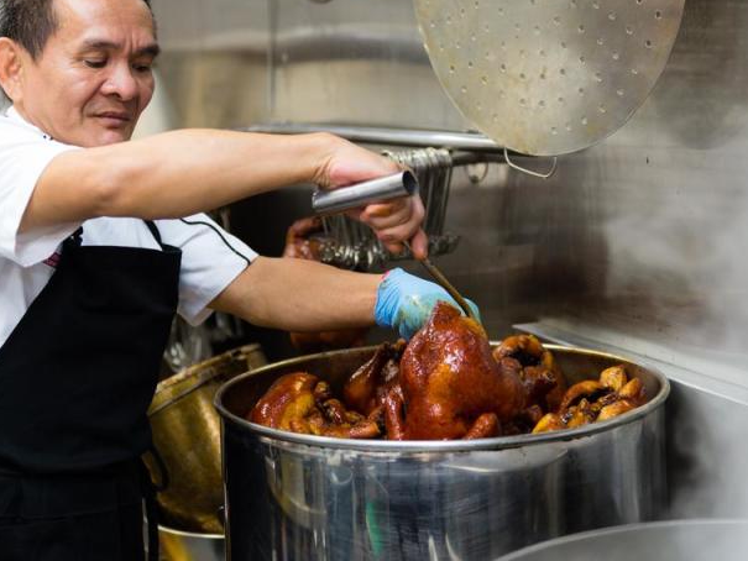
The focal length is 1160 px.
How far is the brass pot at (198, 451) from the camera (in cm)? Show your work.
Edge pixels: (243, 345), (196, 533)
Actual size ≈ 35.5 cm
Apparent size = √((243 - 196)² + (533 - 345)²) = 194 px
Depth = focal length · actual size / apparent size = 1160 · 35.5 / 194 = 212.3 cm
